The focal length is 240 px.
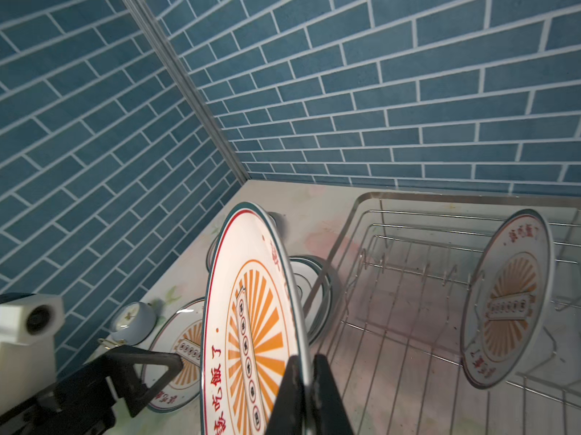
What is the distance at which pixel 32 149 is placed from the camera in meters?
0.55

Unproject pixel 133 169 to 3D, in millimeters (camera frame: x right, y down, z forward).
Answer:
(-417, -120, 690)

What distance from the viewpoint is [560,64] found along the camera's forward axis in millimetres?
312

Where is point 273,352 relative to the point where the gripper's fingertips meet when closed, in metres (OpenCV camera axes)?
(-0.013, 0.011, 0.033)

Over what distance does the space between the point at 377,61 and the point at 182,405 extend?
0.65 m

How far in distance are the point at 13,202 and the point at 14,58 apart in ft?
0.86

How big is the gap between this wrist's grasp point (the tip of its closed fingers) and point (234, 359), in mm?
111

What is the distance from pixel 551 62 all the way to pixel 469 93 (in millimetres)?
94

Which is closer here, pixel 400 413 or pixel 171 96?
pixel 400 413

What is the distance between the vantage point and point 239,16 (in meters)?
0.53

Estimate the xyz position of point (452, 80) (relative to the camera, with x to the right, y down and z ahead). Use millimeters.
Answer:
(265, -209, 391)

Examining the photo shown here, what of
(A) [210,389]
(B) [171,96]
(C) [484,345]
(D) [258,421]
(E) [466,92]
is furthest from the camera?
(B) [171,96]

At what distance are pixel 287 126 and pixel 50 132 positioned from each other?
20.47 inches

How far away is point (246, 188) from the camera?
2.863ft

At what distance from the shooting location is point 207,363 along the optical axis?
0.709 ft

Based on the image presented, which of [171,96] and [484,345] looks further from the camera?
[171,96]

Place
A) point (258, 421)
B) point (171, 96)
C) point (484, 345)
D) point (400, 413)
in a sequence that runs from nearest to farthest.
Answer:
point (258, 421), point (484, 345), point (400, 413), point (171, 96)

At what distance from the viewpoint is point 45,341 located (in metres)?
0.22

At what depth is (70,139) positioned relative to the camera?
0.59 meters

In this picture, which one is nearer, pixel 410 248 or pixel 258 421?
pixel 258 421

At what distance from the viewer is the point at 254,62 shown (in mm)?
587

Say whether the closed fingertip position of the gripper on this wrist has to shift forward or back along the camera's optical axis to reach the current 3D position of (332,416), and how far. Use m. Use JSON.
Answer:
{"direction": "back", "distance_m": 0.030}

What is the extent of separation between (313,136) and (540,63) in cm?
42.1

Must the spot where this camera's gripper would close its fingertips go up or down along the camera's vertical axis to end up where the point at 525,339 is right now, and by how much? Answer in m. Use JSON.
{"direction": "down", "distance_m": 0.040}

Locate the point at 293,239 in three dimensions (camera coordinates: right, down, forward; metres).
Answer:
(0.010, 0.053, 0.594)

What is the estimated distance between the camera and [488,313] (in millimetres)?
272

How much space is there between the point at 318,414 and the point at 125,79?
82.1 cm
